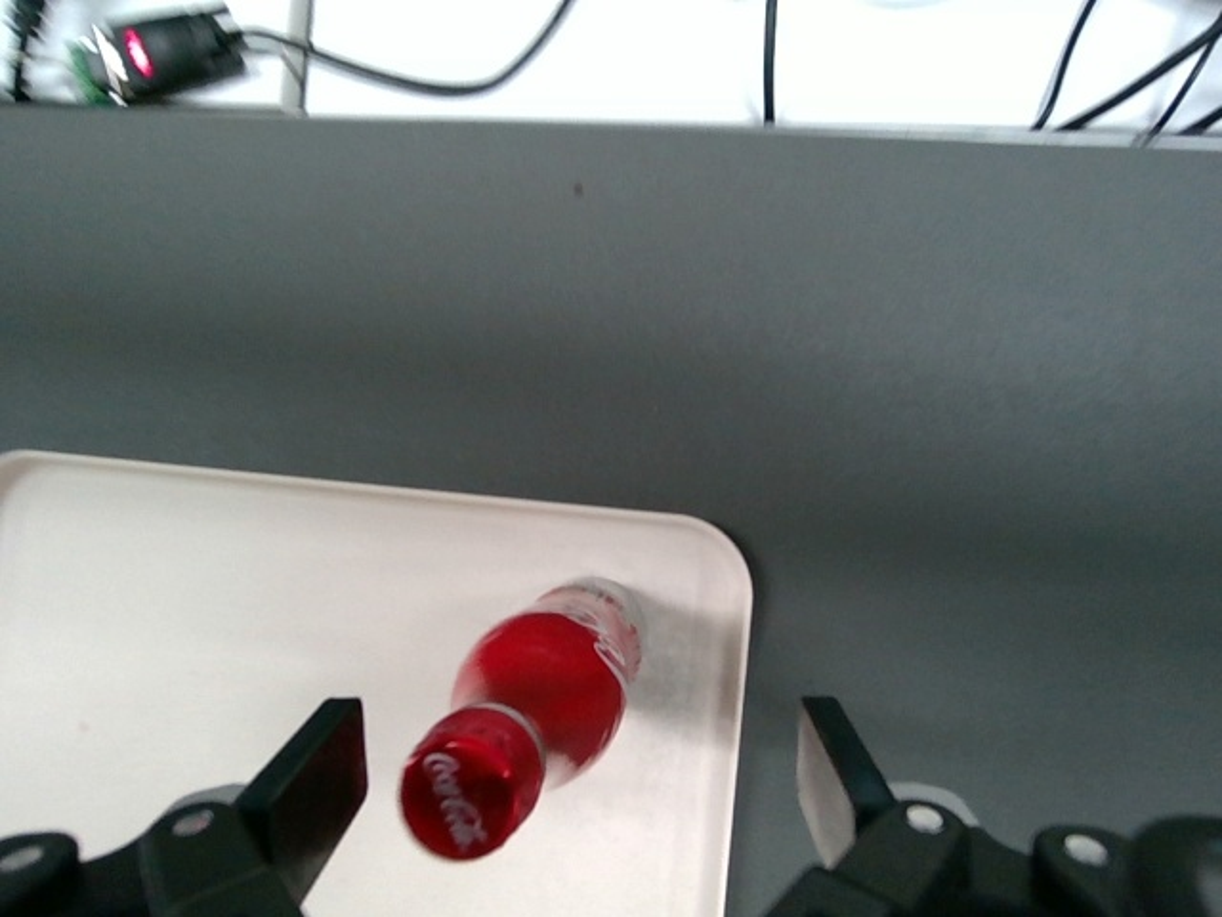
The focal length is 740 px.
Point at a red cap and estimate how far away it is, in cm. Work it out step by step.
Location: (472, 778)
Opposite edges: (424, 737), (520, 824)
Apparent span = sqrt((520 - 424)**2 + (824 - 737)**2) = 130 px
True span ~ 2.8 cm
Distance = focal length * true span / apparent span = 740 * 2.8 / 130 = 15.9 cm
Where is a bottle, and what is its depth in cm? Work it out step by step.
Location: (541, 688)
Opposite edges: (467, 659), (579, 771)
Apparent span = sqrt((579 - 467)**2 + (771 - 659)**2) = 158 px
True span ~ 4.6 cm
Distance = focal length * true span / apparent span = 740 * 4.6 / 158 = 21.5 cm
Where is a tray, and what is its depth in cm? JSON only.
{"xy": [188, 606], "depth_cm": 35.2}
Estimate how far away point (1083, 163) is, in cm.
33.1
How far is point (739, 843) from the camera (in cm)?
32.6
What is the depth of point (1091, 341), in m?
0.327
